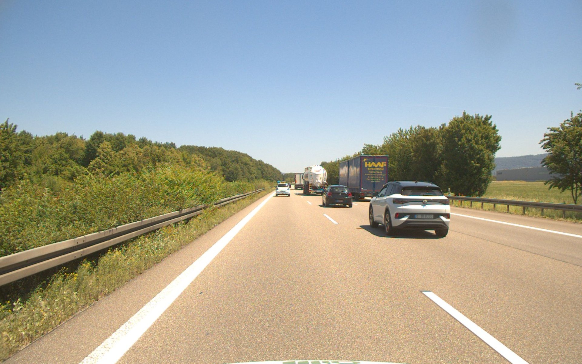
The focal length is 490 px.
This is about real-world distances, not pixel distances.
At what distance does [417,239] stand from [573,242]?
4.22 meters

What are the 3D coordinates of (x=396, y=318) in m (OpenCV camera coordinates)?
(1.15, 1.53, 5.62)

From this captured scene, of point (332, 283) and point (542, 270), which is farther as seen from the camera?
point (542, 270)

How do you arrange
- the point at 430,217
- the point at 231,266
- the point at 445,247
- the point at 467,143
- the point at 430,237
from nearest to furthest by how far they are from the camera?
the point at 231,266 < the point at 445,247 < the point at 430,217 < the point at 430,237 < the point at 467,143

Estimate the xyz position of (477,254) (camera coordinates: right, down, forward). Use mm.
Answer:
(4063, 1602, 10920)

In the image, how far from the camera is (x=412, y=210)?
43.3ft

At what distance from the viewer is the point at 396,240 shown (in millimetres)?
13454

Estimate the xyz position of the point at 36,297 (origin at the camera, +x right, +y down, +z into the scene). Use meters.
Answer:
(-3.08, 1.34, 5.82)

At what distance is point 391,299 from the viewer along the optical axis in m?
6.53

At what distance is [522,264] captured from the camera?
9.56 m

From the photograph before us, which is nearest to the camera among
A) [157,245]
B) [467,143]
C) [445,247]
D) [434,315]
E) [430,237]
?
[434,315]

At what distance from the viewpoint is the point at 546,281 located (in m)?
7.85

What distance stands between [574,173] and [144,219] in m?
33.9

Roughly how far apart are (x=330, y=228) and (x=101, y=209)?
8873mm

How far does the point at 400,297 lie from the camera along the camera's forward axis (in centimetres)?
670

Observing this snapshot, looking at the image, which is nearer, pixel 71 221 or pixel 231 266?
pixel 71 221

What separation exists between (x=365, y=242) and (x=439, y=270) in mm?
4216

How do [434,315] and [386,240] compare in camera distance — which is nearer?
[434,315]

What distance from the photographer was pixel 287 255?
34.3ft

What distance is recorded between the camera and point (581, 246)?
12584 mm

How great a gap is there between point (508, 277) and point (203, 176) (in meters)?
14.1

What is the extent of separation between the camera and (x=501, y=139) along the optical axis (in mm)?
52093

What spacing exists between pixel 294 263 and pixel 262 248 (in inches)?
88.8
